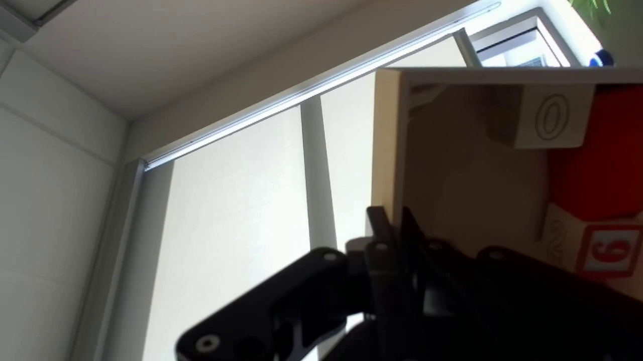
[request] Could you check which is nearer to the camera, the spot at (x=440, y=76) or the spot at (x=215, y=328)?
[reply] The spot at (x=215, y=328) is nearer the lens.
[request] So how far away from us is the spot at (x=366, y=256) in this picture in millimetres?
[reply] Approximately 121mm.
[request] How far are the spot at (x=366, y=256) and the spot at (x=398, y=140) from each other in millimetres?
[reply] About 48mm, straight-line.
[request] Work out how far the spot at (x=215, y=328) is from the spot at (x=258, y=329). I need it in millimetres.
[reply] That's roughly 10mm.
[request] Please tell me the depth of the spot at (x=431, y=287) as seen from the camera. I need it in millimetres.
[reply] The camera is 115mm from the spot at (x=431, y=287).
[request] Which has the larger depth value, the spot at (x=398, y=140) or the spot at (x=258, y=329)?
[reply] The more distant is the spot at (x=398, y=140).
